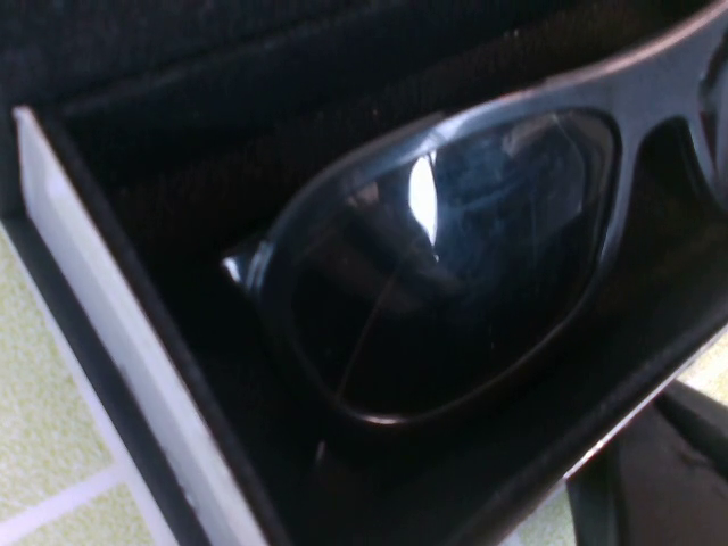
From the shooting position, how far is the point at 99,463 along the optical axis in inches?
3.81

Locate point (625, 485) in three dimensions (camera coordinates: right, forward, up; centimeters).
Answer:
(3.0, 7.9, -2.3)

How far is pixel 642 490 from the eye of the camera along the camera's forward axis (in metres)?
0.08

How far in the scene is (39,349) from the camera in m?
0.10

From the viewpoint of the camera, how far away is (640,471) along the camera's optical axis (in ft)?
0.27

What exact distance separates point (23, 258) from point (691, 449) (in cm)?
9.3

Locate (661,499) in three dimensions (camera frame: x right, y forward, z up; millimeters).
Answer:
(33, 75, -24)

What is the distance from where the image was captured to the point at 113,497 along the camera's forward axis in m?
0.10

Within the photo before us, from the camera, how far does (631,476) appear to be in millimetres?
81

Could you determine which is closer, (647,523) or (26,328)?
(647,523)

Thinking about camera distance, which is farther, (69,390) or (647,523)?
(69,390)

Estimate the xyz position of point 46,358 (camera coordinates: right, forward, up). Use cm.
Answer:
(-4.4, 9.7, -1.1)

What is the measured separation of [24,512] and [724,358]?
13.2 centimetres

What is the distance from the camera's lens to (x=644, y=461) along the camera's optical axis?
0.08 metres

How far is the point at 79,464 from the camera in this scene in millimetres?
96

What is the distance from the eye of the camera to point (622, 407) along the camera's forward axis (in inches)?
3.43
